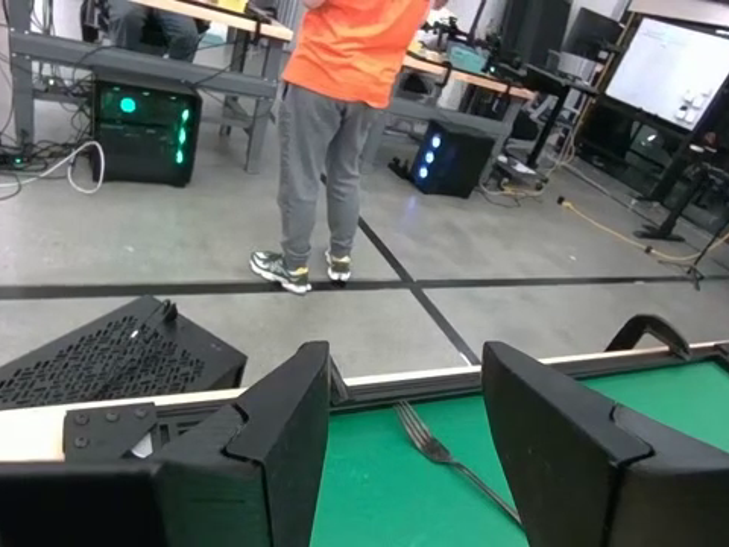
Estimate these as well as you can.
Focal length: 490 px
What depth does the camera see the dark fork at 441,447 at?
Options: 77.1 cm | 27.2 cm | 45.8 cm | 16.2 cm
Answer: 45.8 cm
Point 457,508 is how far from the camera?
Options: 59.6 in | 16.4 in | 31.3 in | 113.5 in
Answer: 16.4 in
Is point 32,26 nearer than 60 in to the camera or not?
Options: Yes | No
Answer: No
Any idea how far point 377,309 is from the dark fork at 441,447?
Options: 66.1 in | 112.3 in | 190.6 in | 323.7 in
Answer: 66.1 in
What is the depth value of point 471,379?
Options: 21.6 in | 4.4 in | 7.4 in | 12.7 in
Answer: 21.6 in
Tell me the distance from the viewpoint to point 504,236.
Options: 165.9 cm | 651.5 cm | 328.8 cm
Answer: 328.8 cm
